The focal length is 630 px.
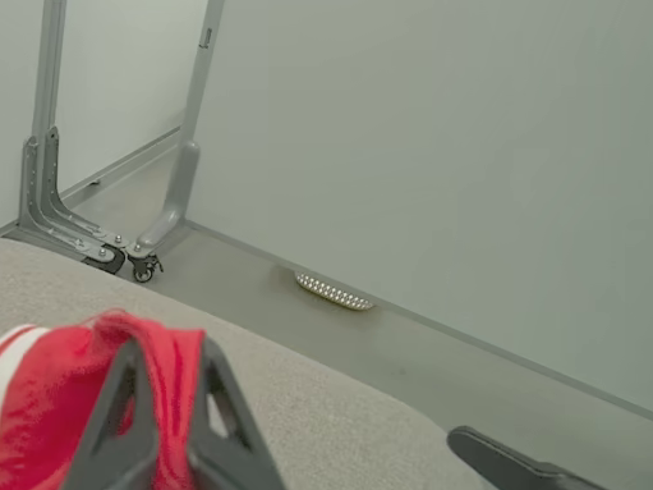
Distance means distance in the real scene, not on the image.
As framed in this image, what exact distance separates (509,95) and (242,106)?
1.486 ft

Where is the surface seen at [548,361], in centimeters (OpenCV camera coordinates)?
(40.8, 22.0, 125.6)

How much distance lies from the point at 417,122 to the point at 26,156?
0.697 meters

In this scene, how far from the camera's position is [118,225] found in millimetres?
1285

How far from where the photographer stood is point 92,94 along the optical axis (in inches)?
49.22

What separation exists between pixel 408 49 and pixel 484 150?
21.1cm

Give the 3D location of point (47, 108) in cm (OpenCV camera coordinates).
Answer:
(-50.6, -25.7, 110.0)

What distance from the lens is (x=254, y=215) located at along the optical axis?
1280mm

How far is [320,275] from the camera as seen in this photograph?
51.21 inches

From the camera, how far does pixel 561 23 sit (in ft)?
3.468

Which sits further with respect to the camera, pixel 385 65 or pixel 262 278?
pixel 262 278

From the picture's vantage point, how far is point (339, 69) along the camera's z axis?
114.1 cm

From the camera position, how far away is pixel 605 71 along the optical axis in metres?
1.070

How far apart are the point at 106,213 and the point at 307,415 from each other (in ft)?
3.302

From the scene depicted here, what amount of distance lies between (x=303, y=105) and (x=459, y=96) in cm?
26.1

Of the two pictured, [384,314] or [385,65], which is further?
[384,314]

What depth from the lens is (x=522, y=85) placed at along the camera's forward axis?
3.597 feet

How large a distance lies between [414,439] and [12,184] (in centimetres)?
90.5

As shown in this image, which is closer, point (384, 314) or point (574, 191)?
point (574, 191)

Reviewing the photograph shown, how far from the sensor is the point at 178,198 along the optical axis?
1281mm

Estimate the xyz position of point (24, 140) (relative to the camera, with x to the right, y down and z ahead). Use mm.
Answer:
(-535, -195, 1063)
